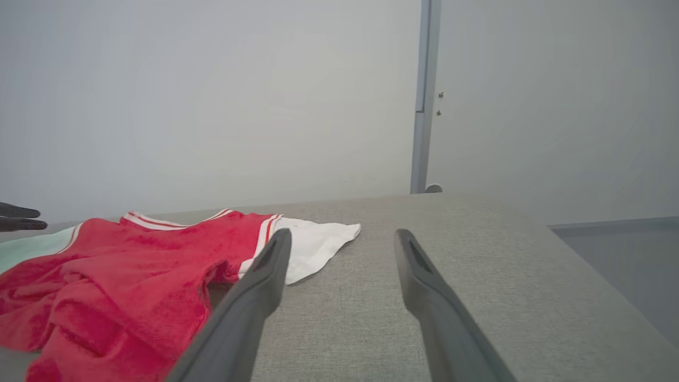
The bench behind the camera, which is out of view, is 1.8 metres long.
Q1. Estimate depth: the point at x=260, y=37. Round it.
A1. 0.45 m

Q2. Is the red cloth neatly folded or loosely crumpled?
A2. loosely crumpled

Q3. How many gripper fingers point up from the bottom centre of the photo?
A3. There are two gripper fingers.

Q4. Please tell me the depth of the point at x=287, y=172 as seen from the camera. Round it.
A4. 0.58 m

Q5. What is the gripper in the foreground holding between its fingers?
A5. nothing

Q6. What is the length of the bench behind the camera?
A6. The bench is 1.8 metres long.

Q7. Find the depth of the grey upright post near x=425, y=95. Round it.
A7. 0.52 m

